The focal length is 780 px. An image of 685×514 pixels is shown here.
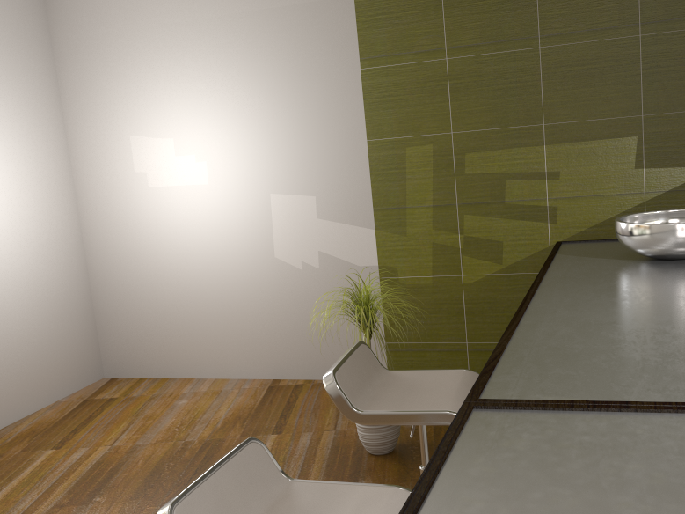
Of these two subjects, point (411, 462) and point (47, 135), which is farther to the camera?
point (47, 135)

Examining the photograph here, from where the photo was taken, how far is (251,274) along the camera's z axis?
5.11 meters

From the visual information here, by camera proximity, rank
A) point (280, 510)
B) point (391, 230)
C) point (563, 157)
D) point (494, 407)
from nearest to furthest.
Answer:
point (494, 407)
point (280, 510)
point (563, 157)
point (391, 230)

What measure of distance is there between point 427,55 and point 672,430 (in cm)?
383

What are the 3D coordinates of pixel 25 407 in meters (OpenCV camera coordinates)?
(-1.97, 0.94, 4.94)

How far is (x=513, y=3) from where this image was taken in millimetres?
4268

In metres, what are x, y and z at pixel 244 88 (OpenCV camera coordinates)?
(-0.60, -1.04, 4.90)

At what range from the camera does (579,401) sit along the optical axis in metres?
1.01

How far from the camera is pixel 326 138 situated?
477 centimetres

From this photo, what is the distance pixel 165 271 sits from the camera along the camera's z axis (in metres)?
5.33

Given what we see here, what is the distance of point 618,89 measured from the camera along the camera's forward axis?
4152 mm

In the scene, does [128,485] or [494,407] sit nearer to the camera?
[494,407]

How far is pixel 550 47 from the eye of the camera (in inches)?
167

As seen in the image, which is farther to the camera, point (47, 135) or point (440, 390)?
point (47, 135)

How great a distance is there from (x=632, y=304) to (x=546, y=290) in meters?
0.25

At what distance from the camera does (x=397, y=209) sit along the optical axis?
469 centimetres

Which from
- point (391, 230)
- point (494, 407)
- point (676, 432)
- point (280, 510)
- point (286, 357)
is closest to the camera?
point (676, 432)

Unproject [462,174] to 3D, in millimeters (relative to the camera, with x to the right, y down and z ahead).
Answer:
(696, -477, 4520)

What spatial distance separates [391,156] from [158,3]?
5.87 feet

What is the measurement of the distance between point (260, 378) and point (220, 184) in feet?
4.27

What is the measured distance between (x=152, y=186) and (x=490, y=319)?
2384 mm

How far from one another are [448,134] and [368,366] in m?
2.34

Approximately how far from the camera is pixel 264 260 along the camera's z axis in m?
5.06
